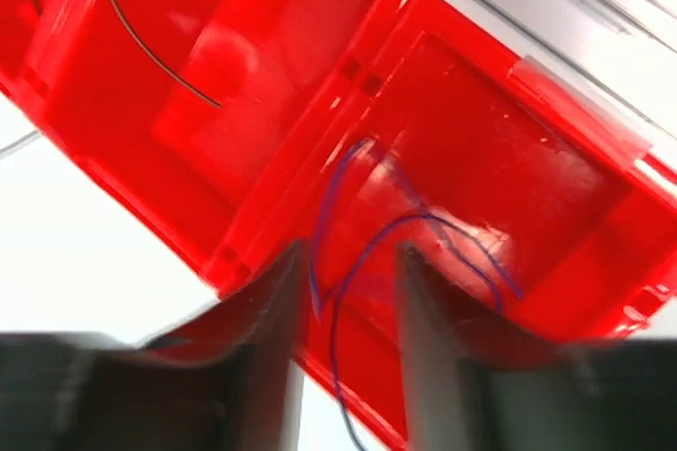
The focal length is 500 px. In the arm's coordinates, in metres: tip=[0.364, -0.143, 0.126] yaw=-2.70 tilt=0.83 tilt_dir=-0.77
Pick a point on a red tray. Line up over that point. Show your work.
Red tray: pixel (322, 53)
Spot straight below the gripper: (430, 201)
Gap right in the image ≈ -0.056 m
Gap up in the image ≈ 0.074 m
Image right, in the arm's axes = (cos(yaw), sin(yaw)) = (cos(-2.70), sin(-2.70)) = (-0.904, -0.427)
Image up, in the arm's axes = (-sin(yaw), cos(yaw)) = (0.427, -0.904)
Move = gap right × image right + gap up × image up = -0.056 × (-0.904, -0.427) + 0.074 × (0.427, -0.904) = (0.082, -0.043) m
Target = tip + move = (0.364, -0.143) + (0.082, -0.043) = (0.446, -0.186) m
Length of the move = √(0.082² + (-0.043)²) = 0.093 m
Lined up before the move (within 0.02 m)? 0.093 ≥ 0.02, so no
